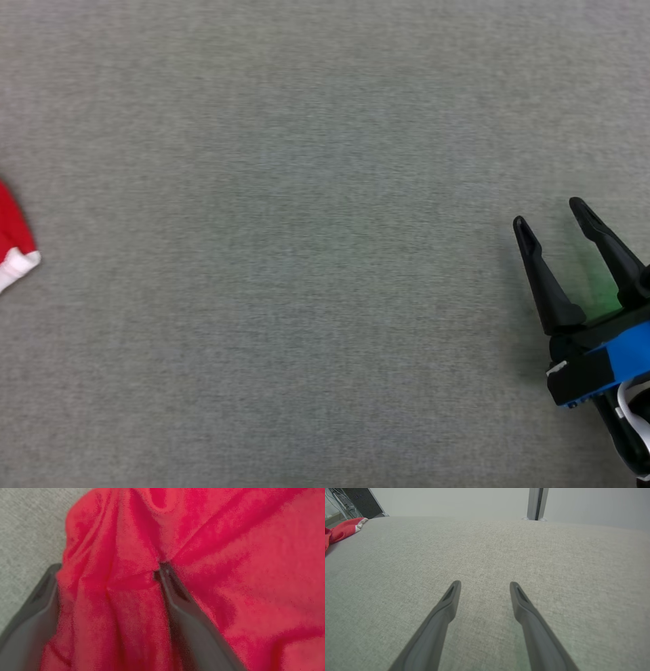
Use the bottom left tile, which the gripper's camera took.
range to the spot at [168, 602] (inches): 3.3
farther from viewpoint the spot at [133, 527] vs the spot at [19, 549]: spot at [19, 549]
camera range to the spot at [132, 540] (inches): 3.5
Euclidean distance the spot at [53, 512] to the spot at [228, 581] (inches): 3.7
camera-to-spot at [228, 581] distance (inches): 4.2
the spot at [178, 605] depth (from camera) (inches): 3.2
